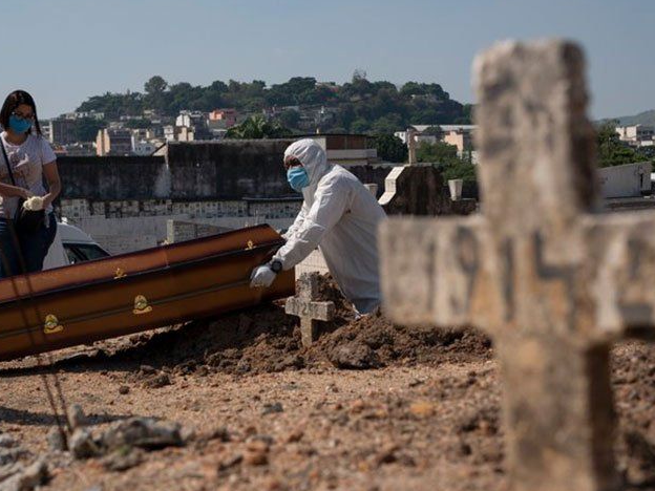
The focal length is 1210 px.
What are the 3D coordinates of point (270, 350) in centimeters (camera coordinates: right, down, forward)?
(-41, 75, 864)

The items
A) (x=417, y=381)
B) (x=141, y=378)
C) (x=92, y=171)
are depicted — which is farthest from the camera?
(x=92, y=171)

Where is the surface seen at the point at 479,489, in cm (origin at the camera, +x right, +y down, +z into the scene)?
(46, 74, 366)

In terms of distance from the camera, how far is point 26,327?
857 cm

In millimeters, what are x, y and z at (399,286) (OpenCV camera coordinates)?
(217, 125, 3647)

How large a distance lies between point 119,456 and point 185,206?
81.0ft

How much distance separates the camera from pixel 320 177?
9471 mm

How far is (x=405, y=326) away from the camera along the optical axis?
8.32m

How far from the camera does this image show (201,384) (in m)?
7.87

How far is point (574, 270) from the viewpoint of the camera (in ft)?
10.5

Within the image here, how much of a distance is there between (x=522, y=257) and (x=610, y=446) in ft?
1.90

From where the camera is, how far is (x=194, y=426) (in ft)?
18.3

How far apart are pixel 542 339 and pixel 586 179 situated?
448 mm

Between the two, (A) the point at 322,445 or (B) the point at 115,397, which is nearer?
(A) the point at 322,445

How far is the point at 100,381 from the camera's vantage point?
328 inches

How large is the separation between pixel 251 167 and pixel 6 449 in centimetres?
2441

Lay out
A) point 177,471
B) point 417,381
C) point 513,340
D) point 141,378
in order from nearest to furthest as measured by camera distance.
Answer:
point 513,340
point 177,471
point 417,381
point 141,378

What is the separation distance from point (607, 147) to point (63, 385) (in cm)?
6542

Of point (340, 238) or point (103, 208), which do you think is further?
point (103, 208)

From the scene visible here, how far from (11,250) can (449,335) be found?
3323mm

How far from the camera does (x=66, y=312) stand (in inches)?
349

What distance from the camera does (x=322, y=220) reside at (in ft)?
29.5
